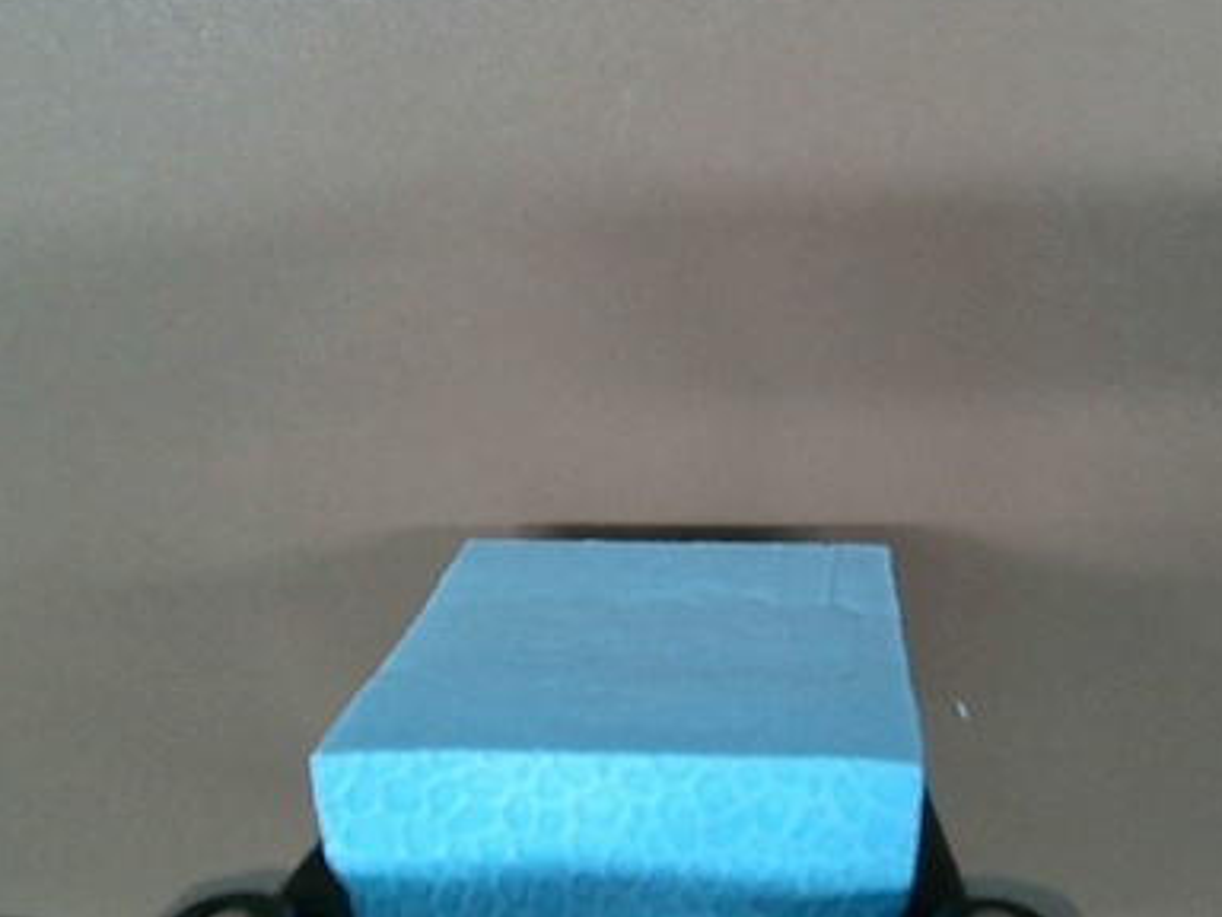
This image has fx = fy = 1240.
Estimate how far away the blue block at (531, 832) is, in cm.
12.3
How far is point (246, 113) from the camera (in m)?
0.175
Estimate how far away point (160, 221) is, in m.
0.179
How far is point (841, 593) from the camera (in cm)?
16.0
